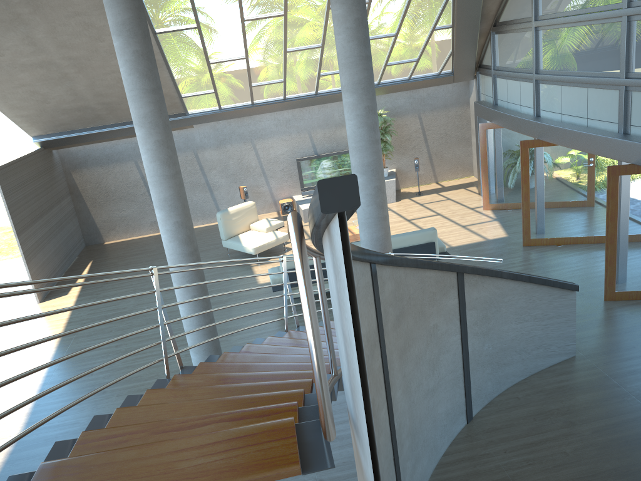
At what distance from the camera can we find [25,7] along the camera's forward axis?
8.33 metres

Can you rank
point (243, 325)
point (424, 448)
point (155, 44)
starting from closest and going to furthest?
1. point (424, 448)
2. point (243, 325)
3. point (155, 44)

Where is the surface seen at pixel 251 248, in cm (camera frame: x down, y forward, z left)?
(17, 1133, 140)

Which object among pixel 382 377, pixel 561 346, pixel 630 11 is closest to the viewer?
pixel 382 377

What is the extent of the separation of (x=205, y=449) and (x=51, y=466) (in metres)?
0.58

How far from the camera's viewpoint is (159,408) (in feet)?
9.05

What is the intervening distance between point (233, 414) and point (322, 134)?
1284 cm

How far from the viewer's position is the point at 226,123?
1427 centimetres

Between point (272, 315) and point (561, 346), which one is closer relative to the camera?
point (561, 346)

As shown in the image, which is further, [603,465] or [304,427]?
[603,465]

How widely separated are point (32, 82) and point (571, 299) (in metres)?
9.86

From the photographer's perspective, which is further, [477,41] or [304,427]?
[477,41]

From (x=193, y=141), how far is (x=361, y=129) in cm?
892

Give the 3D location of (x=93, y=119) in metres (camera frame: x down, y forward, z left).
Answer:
(-2.68, 12.34, 5.05)

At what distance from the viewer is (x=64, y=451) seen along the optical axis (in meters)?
2.36

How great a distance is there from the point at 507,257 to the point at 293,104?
6.32 m

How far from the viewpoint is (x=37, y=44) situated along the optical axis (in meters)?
9.26

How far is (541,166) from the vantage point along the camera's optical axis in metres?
9.77

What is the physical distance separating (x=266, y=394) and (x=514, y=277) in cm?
402

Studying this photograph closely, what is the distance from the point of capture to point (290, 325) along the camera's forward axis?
8660mm

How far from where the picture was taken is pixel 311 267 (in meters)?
8.91

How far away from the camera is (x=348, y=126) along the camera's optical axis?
20.8 ft

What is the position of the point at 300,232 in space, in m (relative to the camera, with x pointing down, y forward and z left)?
(-0.02, 1.59, 0.06)
